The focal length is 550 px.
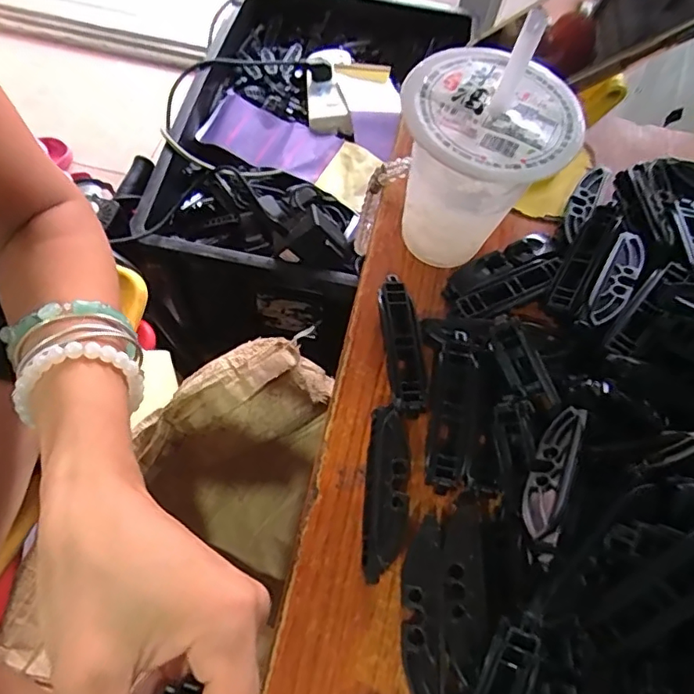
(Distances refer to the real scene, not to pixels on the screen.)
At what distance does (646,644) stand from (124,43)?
141.3 cm

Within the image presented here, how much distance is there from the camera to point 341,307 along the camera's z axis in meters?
0.725

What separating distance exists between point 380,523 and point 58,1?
173.1cm

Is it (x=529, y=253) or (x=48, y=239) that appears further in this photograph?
(x=529, y=253)

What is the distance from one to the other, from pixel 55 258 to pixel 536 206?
0.976 ft

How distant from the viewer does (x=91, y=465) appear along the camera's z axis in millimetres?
206

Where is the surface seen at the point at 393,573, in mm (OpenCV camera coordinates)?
(22, 107, 262)

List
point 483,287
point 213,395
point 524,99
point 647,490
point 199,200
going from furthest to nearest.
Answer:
point 199,200
point 213,395
point 483,287
point 524,99
point 647,490

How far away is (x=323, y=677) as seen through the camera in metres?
0.241

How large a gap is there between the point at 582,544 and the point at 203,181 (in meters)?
0.707

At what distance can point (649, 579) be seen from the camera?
0.210 metres

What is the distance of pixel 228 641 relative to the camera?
173 mm

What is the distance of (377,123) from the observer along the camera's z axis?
2.657ft

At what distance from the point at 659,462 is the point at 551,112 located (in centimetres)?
16.9

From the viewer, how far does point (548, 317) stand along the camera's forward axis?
311 mm

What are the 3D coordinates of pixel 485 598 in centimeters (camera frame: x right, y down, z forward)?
(6.2, 11.2, 25.0)

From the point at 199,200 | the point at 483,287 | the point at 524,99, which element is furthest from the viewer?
the point at 199,200

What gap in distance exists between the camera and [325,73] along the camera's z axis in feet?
2.841

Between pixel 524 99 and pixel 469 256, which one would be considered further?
pixel 469 256

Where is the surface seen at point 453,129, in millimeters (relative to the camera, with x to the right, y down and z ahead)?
(50, -102, 255)

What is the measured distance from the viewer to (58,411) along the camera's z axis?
22.6cm
